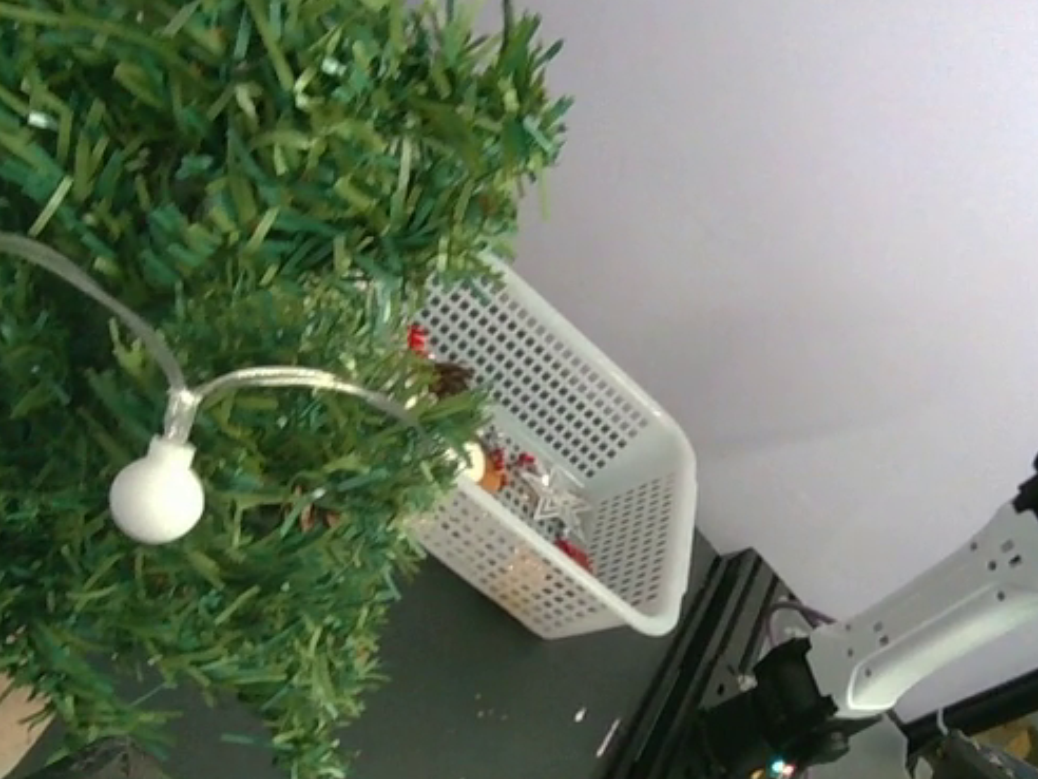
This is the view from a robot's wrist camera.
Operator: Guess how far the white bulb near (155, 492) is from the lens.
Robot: It's roughly 14.5 cm from the lens.
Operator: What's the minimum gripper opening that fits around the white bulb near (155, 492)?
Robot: About 1.6 cm, judging by the image.
